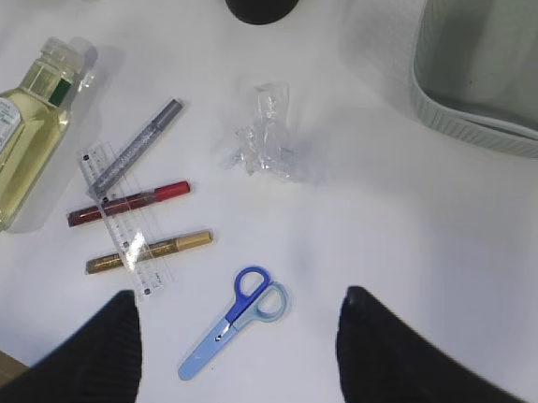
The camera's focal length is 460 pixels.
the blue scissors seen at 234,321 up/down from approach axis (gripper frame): Down by 20cm.
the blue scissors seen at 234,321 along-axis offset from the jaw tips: 24cm.
